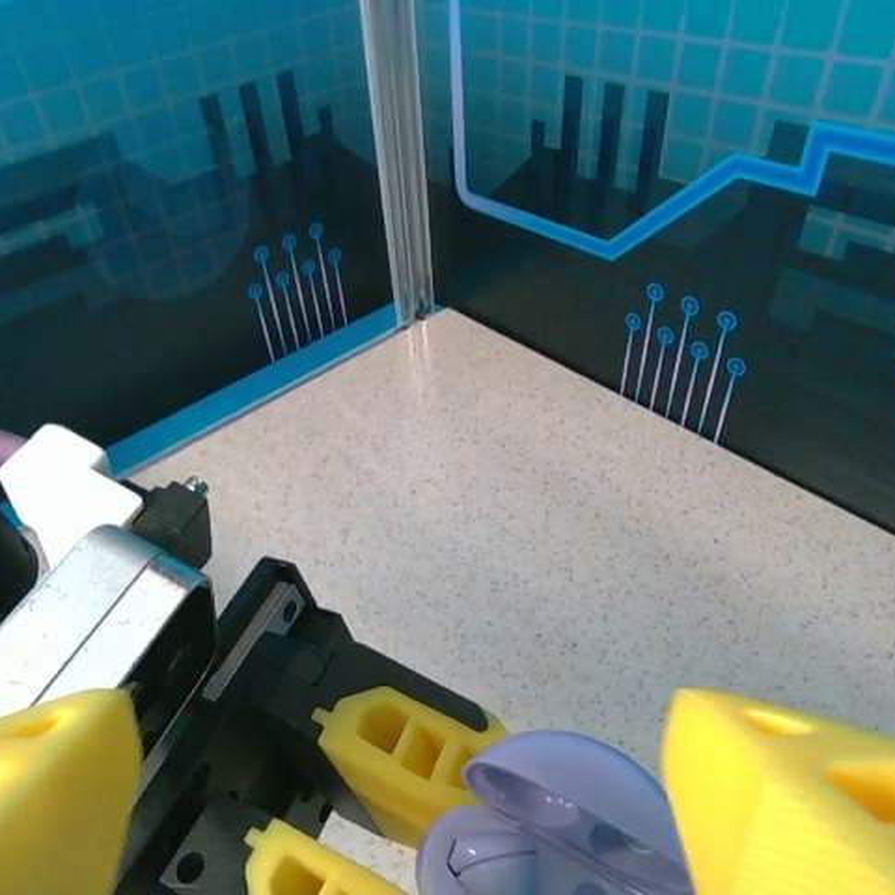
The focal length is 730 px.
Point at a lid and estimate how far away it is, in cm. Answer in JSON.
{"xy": [562, 784], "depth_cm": 13.4}
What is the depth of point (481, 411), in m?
0.767
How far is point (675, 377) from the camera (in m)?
0.702
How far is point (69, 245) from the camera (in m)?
0.676
